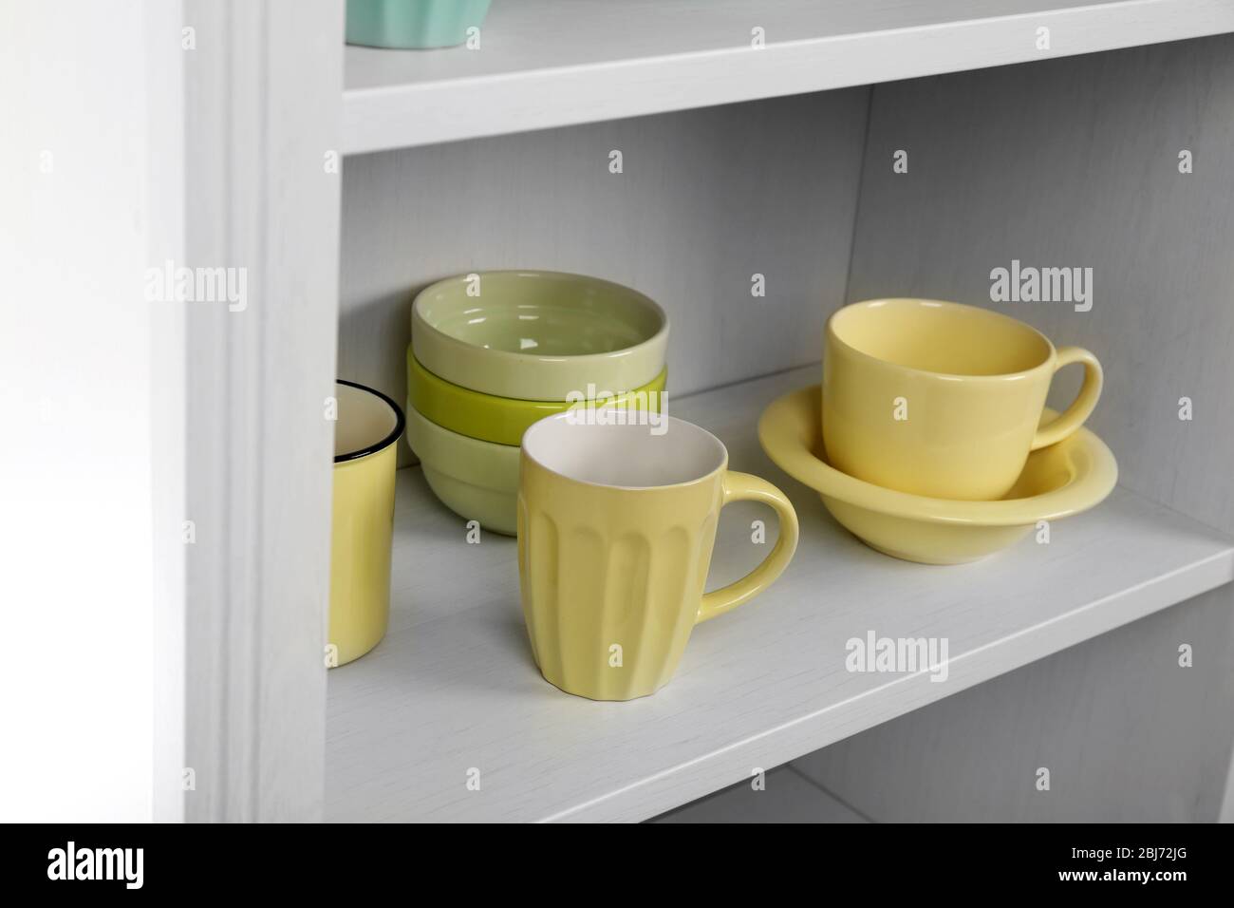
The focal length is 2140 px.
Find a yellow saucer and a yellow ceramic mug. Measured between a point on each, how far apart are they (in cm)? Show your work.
Yellow saucer: pixel (937, 518), depth ≈ 97.8 cm
Yellow ceramic mug: pixel (627, 549), depth ≈ 86.3 cm
Offset in the image plane ≈ 14.2 cm
Depth offset = 97.8 - 86.3 = 11.5 cm
Straight-line distance = sqrt(offset in the image plane^2 + depth offset^2) = sqrt(14.2^2 + 11.5^2) = 18.3 cm
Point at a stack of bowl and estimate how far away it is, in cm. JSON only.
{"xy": [519, 374], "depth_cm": 98.0}
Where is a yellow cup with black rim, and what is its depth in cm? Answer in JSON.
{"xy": [362, 520], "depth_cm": 88.2}
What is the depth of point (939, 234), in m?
1.14
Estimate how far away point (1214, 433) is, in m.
1.04
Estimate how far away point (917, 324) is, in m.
1.07
